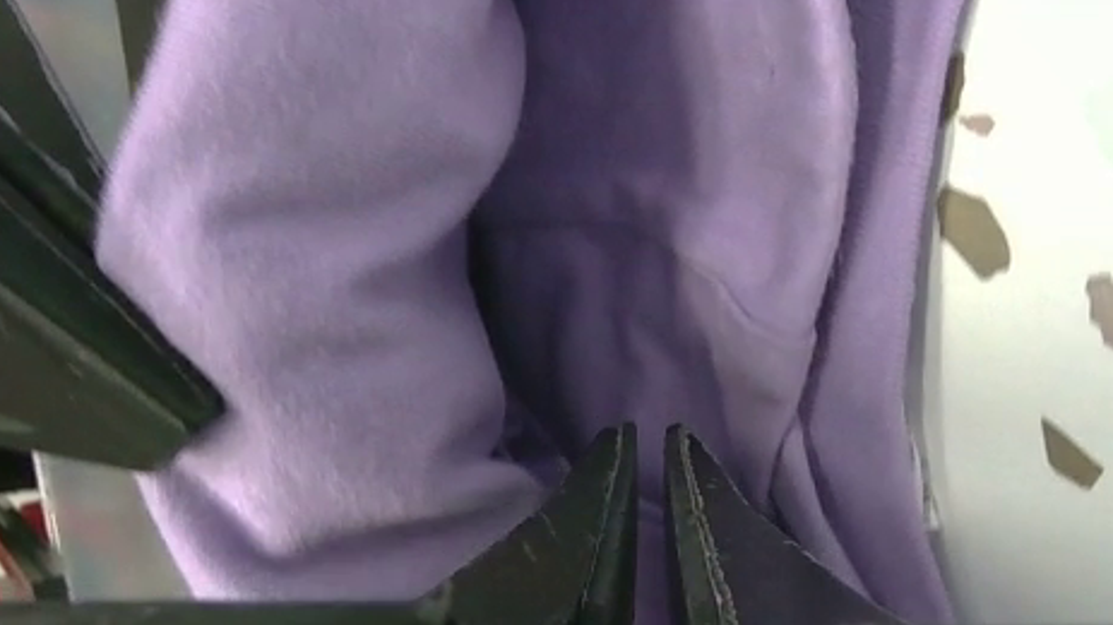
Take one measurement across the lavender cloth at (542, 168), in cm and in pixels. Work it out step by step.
Real size ≈ 9.8 cm
Opposite edges: (119, 154), (929, 182)
Apparent size = √((929 − 119)² + (182 − 154)²) = 810 px
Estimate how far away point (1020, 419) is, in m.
0.128
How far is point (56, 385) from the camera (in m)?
0.099
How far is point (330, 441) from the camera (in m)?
0.106
